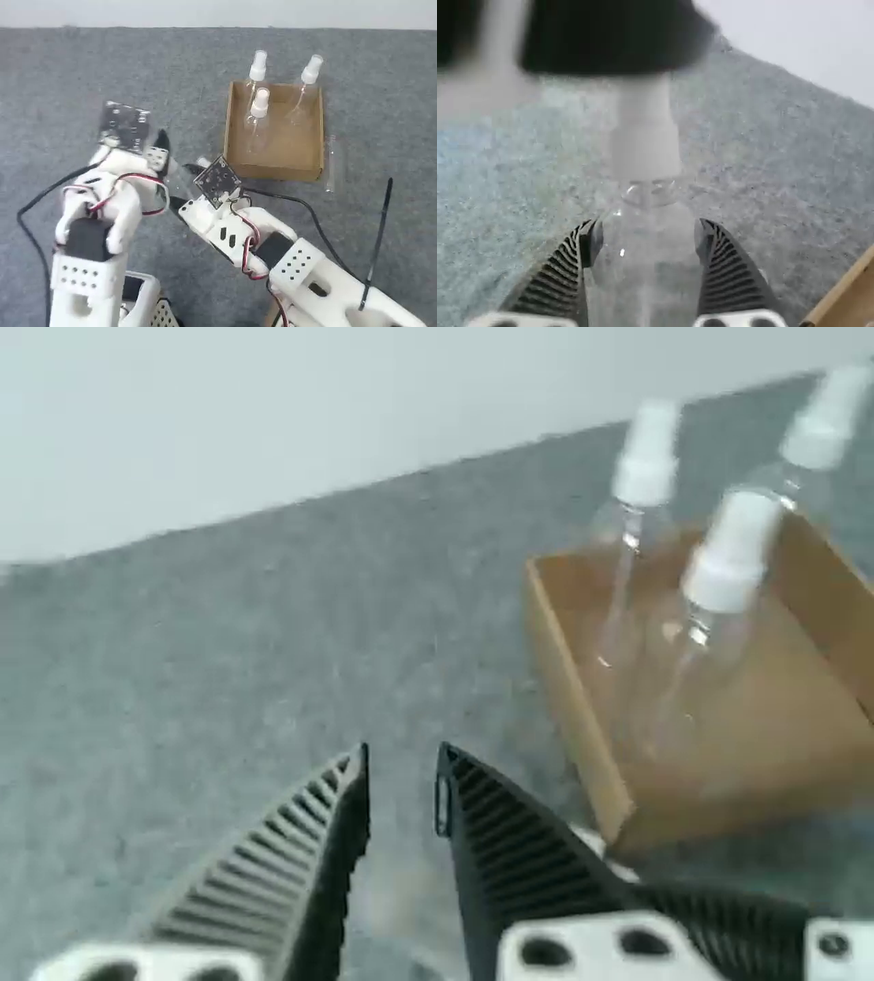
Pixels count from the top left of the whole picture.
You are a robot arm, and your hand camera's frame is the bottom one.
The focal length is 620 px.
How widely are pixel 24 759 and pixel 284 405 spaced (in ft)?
0.978

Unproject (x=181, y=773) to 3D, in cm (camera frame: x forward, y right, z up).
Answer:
(35.3, -14.6, -6.4)

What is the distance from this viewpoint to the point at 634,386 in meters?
0.519

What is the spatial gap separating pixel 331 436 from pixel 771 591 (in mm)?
337

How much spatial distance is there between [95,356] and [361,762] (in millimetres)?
414

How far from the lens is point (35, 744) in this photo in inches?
14.97

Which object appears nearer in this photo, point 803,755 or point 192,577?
point 803,755

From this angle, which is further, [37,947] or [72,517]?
[72,517]

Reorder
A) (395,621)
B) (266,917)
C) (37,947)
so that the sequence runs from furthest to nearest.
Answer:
(395,621)
(37,947)
(266,917)

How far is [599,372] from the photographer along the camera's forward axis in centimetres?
50.2

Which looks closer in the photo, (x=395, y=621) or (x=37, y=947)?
(x=37, y=947)

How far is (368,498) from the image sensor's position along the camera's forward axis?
18.72 inches

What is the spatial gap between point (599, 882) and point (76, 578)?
0.476 m

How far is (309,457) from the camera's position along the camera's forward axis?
49.7 cm

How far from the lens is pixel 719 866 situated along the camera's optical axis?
0.936ft

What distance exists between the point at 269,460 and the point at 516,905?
0.470 metres

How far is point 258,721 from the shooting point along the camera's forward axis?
368 millimetres

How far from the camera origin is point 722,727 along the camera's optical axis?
337 mm

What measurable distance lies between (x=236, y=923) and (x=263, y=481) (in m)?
0.473

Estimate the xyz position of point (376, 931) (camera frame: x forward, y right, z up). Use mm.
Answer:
(282, -27, -124)

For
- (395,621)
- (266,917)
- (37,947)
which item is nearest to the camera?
(266,917)

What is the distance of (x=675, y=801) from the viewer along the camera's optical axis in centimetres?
27.6

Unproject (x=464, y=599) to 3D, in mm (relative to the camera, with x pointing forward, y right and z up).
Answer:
(411, 20, 41)
